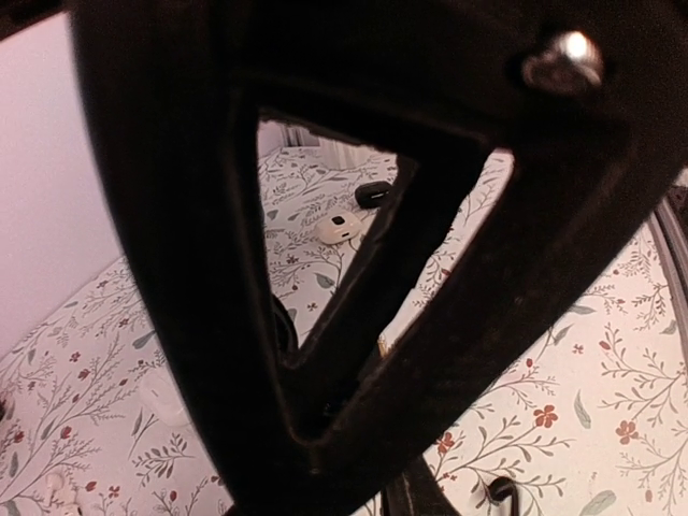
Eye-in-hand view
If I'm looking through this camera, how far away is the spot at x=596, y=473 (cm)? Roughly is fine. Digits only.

16

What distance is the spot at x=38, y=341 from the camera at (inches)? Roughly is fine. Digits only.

14

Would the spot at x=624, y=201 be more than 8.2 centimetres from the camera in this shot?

no

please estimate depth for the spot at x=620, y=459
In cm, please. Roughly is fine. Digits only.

16

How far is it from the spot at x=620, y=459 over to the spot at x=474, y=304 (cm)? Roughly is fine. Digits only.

24

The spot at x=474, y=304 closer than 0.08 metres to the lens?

yes

